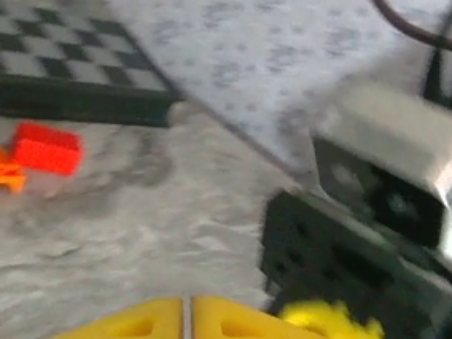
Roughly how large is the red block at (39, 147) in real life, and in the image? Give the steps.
True span ≈ 6.2 cm
Endpoints: (12, 142), (81, 156)
Span in pixels = √((81 − 12)² + (156 − 142)²) = 70 px
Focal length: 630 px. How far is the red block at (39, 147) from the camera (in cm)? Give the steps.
Distance = focal length × true span / span in pixels = 630 × 6.2 / 70 = 55.8 cm
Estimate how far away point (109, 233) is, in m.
0.540
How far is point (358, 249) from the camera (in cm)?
20.9
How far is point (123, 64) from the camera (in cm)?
74.3
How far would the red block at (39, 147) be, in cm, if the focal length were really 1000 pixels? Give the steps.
Distance = focal length × true span / span in pixels = 1000 × 6.2 / 70 = 88.6 cm
